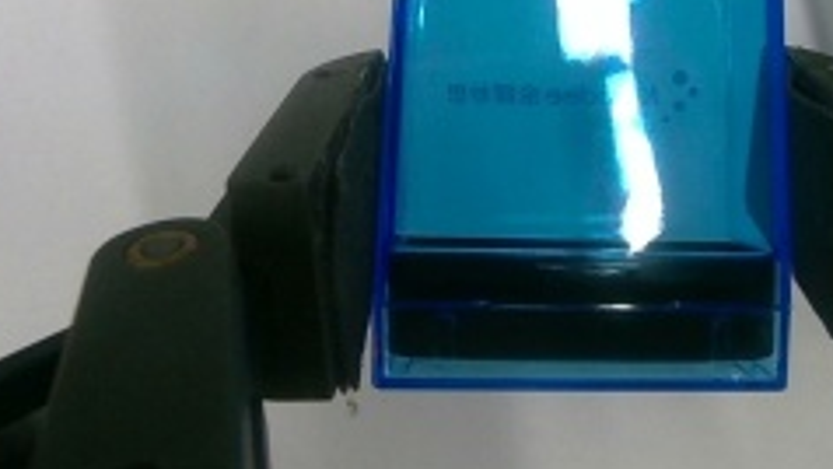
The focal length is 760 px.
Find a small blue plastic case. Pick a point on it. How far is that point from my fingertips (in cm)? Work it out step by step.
Where the fingertips would meet: at (580, 169), depth ≈ 11.2 cm
Small blue plastic case: at (586, 229), depth ≈ 8.5 cm
Ahead = object depth − fingertip depth = 8.5 − 11.2 = -2.7 cm
Right of the fingertips ≈ -0.1 cm
Down from the fingertips ≈ 0.5 cm
Distance = √(ahead² + right² + down²) = √((-2.7)² + (-0.1)² + 0.5²) = 2.7 cm
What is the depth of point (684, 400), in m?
0.15
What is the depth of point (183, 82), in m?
0.16
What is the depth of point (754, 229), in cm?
8.4
